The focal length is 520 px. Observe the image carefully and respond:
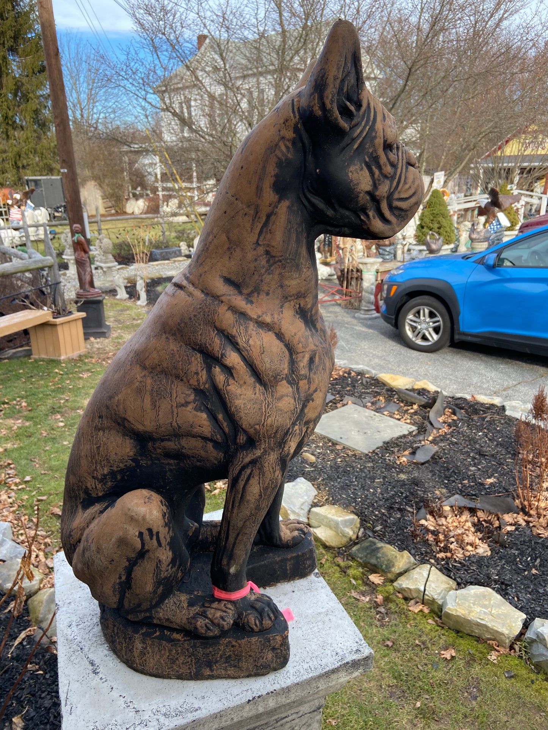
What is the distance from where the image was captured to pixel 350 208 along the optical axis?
4.82ft

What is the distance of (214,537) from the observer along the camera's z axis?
2.12 metres

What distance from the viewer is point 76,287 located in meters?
12.9

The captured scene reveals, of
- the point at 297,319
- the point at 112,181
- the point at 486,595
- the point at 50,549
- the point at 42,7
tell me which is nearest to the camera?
the point at 297,319

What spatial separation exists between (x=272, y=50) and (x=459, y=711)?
9099 millimetres

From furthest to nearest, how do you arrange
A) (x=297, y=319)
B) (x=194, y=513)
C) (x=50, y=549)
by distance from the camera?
(x=50, y=549), (x=194, y=513), (x=297, y=319)

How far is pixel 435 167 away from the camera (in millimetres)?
18188

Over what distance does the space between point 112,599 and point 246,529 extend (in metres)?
0.48

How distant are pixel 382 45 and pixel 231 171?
897 cm

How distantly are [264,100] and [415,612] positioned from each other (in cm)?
850

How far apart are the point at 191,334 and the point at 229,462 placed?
0.41 meters

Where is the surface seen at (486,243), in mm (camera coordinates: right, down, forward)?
(5628, -3216, 13742)

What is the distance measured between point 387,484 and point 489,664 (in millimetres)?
1558

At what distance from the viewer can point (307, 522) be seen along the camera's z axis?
3672 mm

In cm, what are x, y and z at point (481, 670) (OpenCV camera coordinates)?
(105, 154, 262)

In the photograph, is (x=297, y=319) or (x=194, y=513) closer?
(x=297, y=319)

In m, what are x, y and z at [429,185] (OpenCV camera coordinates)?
(4.06, -4.69, 13.51)

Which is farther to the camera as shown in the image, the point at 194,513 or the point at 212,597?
the point at 194,513

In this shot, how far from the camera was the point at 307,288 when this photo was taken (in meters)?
1.58

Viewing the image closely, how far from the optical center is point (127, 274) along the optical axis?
14281 millimetres

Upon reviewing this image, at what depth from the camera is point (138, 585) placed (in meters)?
1.61

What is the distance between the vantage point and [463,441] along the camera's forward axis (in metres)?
4.67

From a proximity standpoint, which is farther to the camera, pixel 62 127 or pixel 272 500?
pixel 62 127
